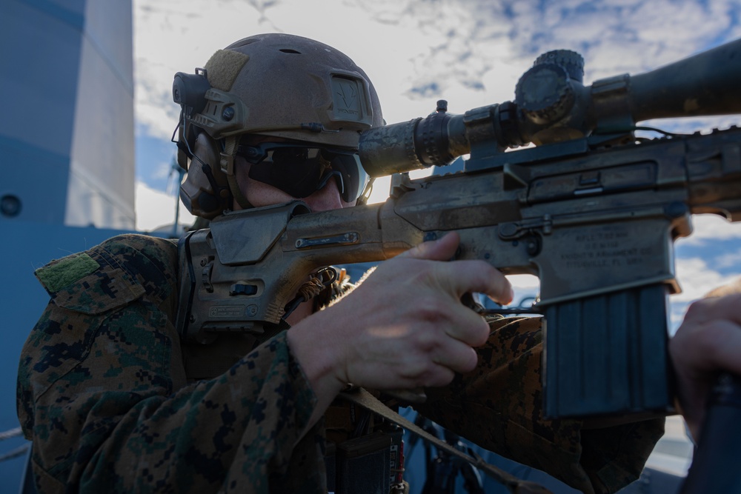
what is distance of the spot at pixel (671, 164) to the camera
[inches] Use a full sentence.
The z-distance from the camera to the spot at pixel (671, 164) is 25.2 inches.
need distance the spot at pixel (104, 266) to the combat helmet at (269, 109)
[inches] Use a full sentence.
The real-world distance between the spot at pixel (104, 266) and the combat helmet at (269, 109) is approximately 11.1 inches.
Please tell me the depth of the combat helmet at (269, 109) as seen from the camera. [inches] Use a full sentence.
The estimated depth of the combat helmet at (269, 109) from the camera is 36.9 inches.
